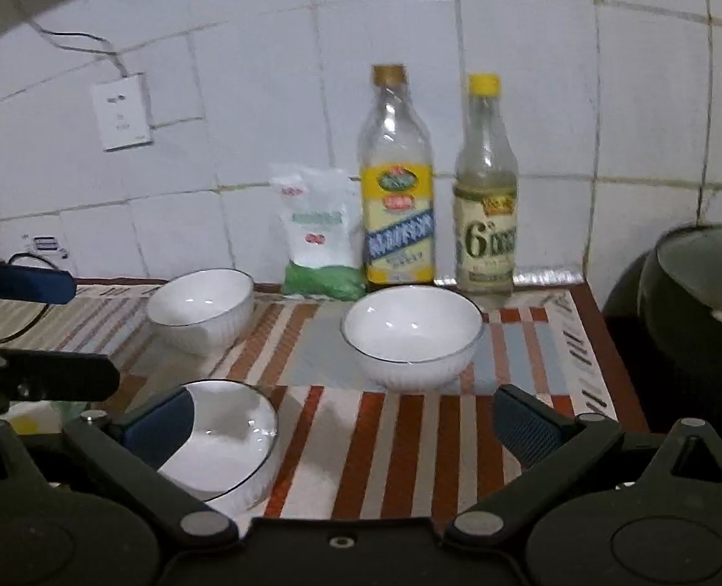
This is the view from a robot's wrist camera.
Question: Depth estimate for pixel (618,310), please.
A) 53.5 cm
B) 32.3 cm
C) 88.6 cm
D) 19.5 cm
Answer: A

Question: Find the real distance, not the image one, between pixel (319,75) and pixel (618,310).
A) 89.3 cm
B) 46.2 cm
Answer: B

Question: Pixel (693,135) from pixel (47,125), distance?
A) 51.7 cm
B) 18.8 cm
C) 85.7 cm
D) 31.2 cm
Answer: C

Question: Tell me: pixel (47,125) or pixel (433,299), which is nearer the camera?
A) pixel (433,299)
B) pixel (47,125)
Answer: A

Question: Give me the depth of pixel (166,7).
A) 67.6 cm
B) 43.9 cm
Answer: B

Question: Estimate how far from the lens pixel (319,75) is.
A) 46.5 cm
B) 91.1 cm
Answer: A

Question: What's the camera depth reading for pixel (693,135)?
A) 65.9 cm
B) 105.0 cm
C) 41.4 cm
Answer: C

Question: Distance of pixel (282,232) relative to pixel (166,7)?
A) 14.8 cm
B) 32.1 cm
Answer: B

